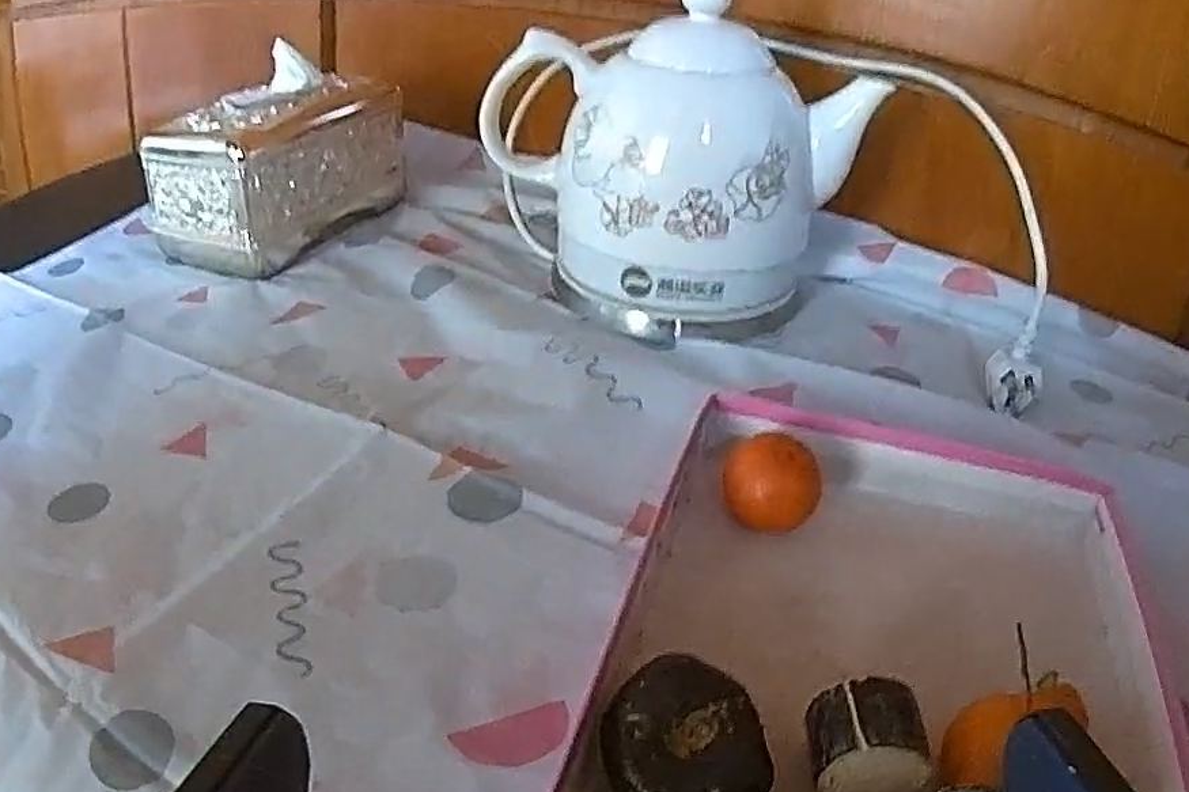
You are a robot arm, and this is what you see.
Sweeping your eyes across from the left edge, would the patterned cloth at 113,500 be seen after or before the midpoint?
Before.

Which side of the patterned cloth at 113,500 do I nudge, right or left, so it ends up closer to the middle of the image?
Left.

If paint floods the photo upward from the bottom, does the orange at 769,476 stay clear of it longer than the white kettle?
No.

